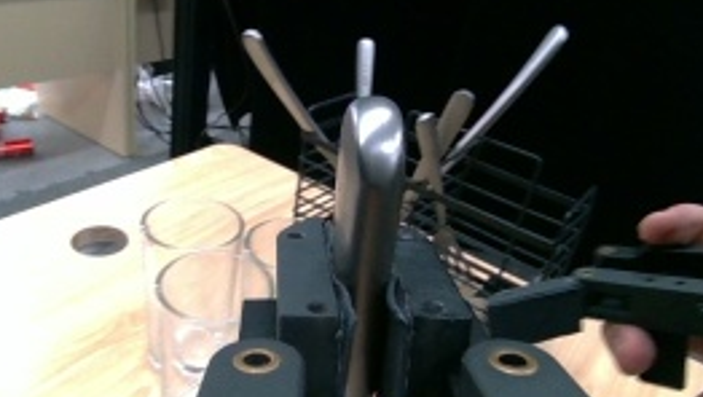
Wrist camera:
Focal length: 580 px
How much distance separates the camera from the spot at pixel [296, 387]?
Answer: 0.066 m
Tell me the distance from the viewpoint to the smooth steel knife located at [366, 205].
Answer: 0.085 m
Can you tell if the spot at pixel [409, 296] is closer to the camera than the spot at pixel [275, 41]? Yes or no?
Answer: yes
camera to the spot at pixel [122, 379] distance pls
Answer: 0.367 m
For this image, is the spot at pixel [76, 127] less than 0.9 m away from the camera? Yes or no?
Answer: no
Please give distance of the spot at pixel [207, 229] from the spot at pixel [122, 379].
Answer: 0.116 m
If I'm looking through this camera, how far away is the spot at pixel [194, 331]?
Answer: 0.278 m
